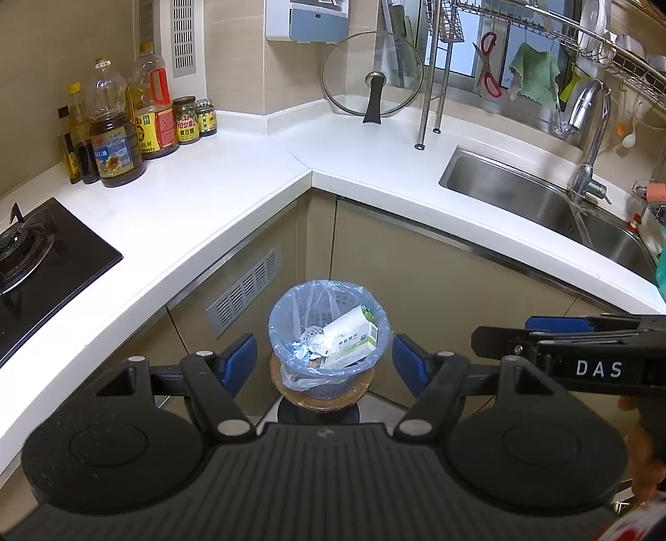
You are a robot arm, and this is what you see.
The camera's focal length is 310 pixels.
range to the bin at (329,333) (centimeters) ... 68.9
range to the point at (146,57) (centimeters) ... 51.3
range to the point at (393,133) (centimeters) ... 85.7
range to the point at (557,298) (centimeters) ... 48.0
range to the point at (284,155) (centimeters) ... 66.3
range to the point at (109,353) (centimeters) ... 30.3
